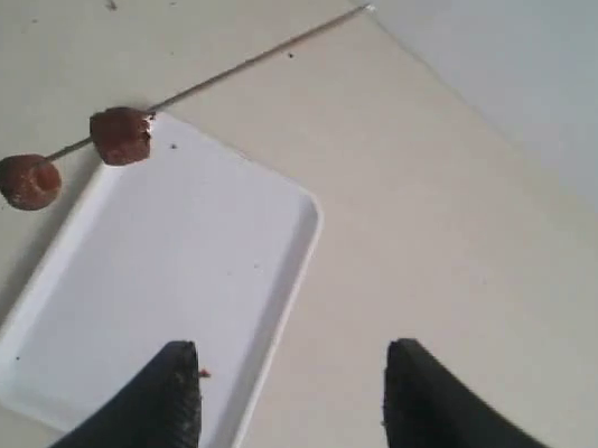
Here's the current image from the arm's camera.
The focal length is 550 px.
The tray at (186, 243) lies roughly 36.6 centimeters from the fingertips.
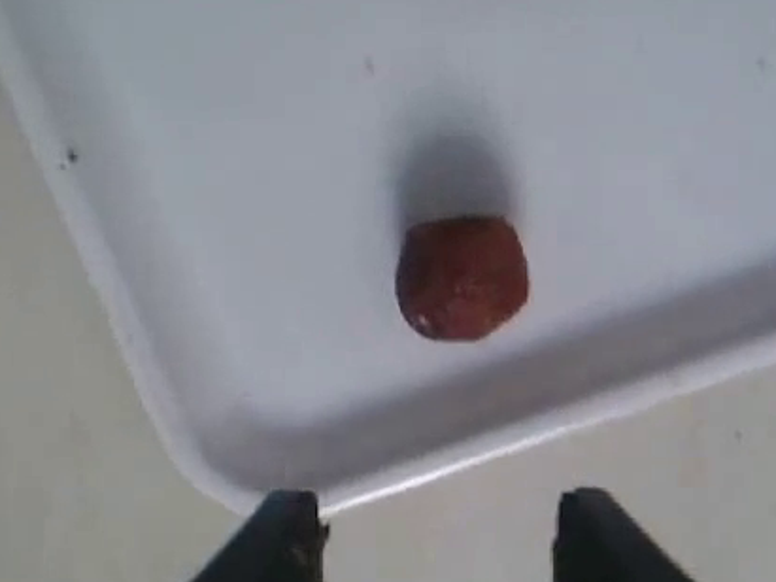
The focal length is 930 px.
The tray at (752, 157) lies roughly 12.8 centimeters from the fingertips.
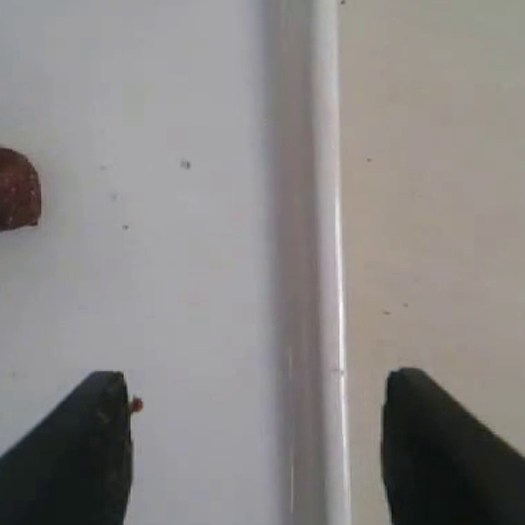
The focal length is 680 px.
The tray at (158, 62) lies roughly 10.7 centimeters from the fingertips.
